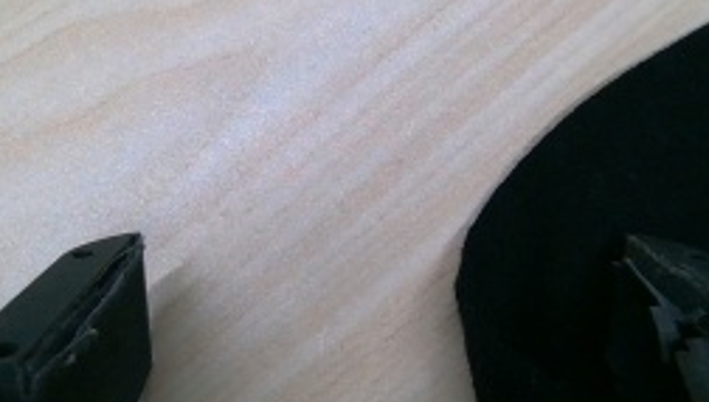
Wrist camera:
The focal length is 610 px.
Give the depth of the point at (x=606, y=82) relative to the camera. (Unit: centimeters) It's 12.0 cm away.
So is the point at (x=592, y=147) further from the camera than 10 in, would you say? no
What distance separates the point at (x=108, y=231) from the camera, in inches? Somewhere near 4.2 in.
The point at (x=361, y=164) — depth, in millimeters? About 113 mm from the camera.
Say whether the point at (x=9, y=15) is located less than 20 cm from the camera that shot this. yes
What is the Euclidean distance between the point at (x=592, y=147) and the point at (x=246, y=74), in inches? Straight line: 2.5 in.
